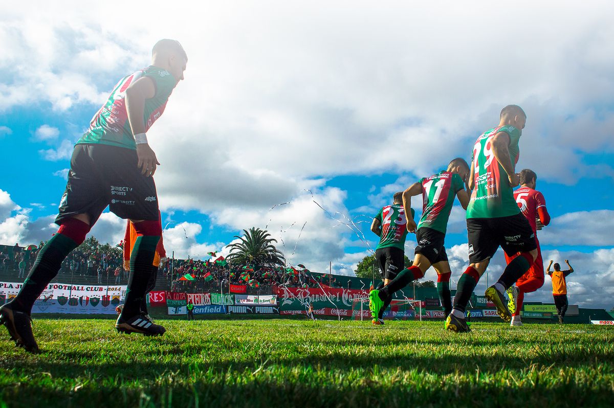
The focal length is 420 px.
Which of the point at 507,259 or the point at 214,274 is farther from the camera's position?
the point at 214,274

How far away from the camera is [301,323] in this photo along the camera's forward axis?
8.45 meters

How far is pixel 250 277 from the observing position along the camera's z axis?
35188 millimetres

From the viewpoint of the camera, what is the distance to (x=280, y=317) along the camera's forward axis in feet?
87.4

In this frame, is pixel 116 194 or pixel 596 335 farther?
pixel 596 335

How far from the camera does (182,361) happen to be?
7.20ft

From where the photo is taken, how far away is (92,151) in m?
3.33

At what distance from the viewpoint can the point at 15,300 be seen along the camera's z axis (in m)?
2.81

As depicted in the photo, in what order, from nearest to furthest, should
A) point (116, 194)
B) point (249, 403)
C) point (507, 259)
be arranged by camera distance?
point (249, 403), point (116, 194), point (507, 259)

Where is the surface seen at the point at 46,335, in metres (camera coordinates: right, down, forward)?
(-2.41, 1.22, 3.88)

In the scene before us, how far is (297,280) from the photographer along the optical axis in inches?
1355

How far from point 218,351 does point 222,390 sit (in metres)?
1.45

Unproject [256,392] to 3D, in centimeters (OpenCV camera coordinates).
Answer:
(-16, 59, 131)

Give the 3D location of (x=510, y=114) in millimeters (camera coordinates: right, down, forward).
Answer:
(2497, -1102, 5141)

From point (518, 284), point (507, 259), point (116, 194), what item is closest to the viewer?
point (116, 194)

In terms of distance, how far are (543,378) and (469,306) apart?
118 feet

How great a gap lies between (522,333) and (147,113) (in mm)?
4643

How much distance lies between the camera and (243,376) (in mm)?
1655

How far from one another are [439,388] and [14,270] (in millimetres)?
30675

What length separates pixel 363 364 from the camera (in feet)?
6.96

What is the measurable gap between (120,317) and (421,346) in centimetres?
245

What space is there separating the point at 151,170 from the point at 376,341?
7.61 feet
